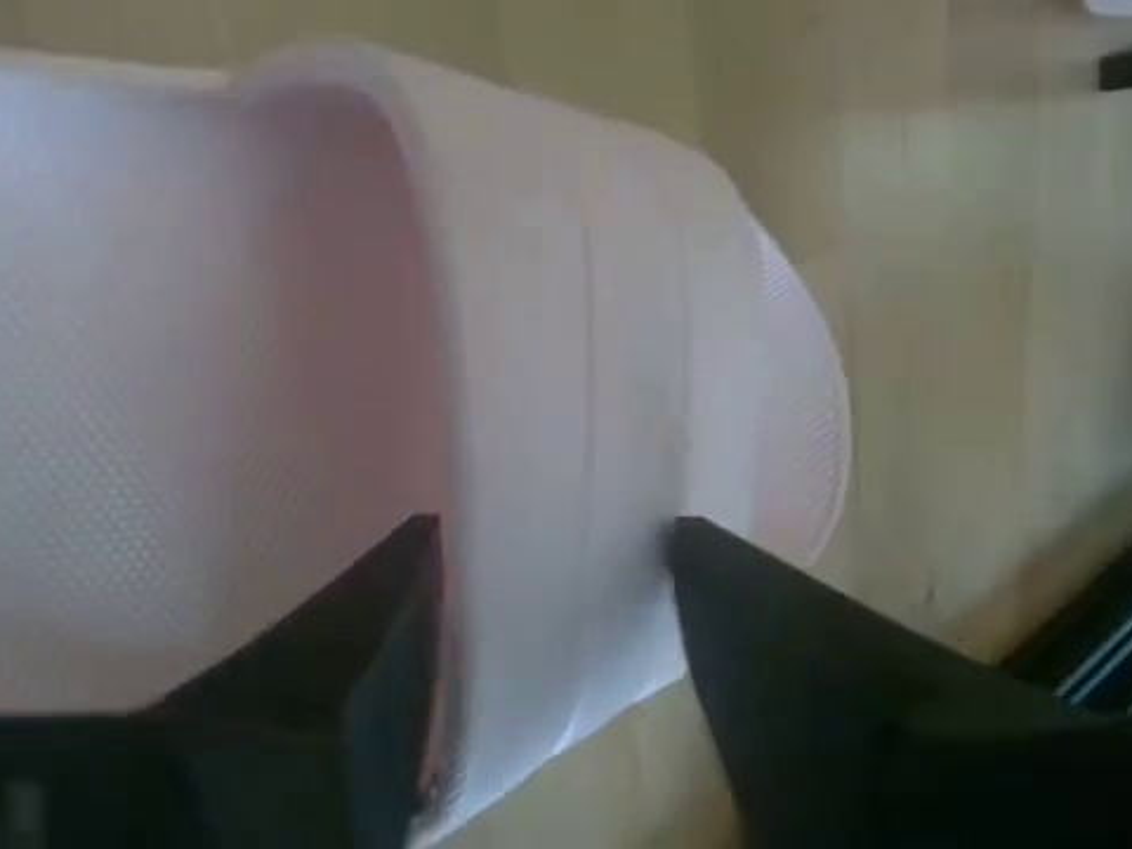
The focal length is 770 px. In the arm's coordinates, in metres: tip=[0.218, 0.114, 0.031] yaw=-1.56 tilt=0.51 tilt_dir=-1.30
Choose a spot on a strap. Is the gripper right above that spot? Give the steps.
Strap: at (553, 472)
Spot straight below the gripper: (574, 557)
Error right in the image ≈ -0.010 m
Error up in the image ≈ 0.016 m
Image right, in the arm's axes = (cos(yaw), sin(yaw)) = (cos(-1.56), sin(-1.56)) = (0.011, -1.000)
Image up, in the arm's axes = (-sin(yaw), cos(yaw)) = (1.000, 0.011)
Move = error right × image right + error up × image up = -0.010 × (0.011, -1.000) + 0.016 × (1.000, 0.011) = (0.016, 0.010) m
Goal = tip + move = (0.218, 0.114) + (0.016, 0.010) = (0.234, 0.124) m
Distance to move = √(0.016² + 0.010²) = 0.019 m
Lined up (within 0.02 m)? 0.019 < 0.02, so yes
